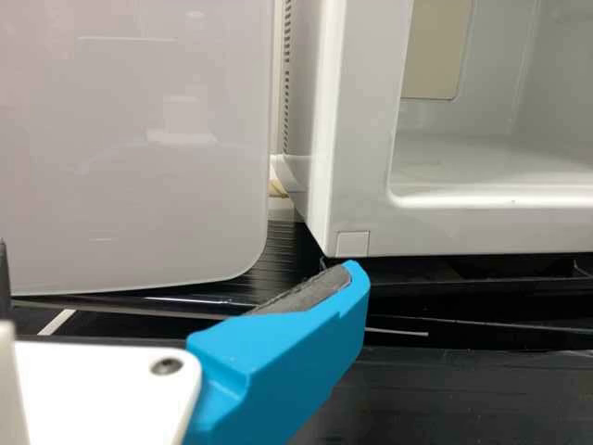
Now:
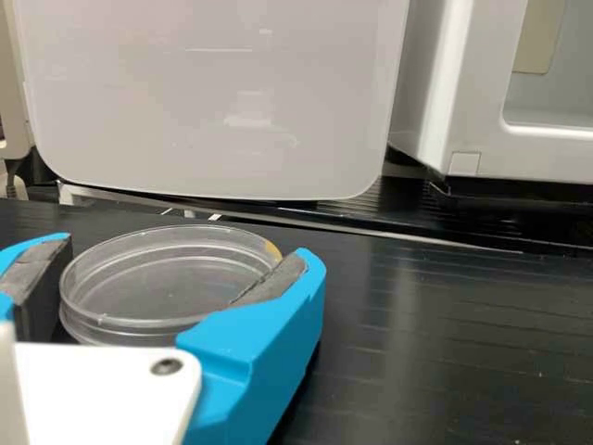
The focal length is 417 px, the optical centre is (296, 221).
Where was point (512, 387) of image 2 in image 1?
out of view
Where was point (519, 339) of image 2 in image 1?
out of view
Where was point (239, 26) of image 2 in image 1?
[55, 90]
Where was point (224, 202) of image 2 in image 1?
[74, 296]
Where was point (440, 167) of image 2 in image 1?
[325, 249]
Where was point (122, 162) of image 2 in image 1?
out of view
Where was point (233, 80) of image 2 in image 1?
[58, 155]
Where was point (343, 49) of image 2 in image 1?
[195, 115]
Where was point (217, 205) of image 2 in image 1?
[65, 300]
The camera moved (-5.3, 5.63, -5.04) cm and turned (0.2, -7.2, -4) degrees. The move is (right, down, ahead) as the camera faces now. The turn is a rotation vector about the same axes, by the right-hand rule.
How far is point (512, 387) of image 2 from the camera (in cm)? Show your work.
In image 1: out of view, so can't triangulate
Depth by eye ≈ 14.8 cm
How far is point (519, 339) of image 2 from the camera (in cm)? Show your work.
In image 1: out of view, so can't triangulate
Depth by eye ≈ 17.3 cm
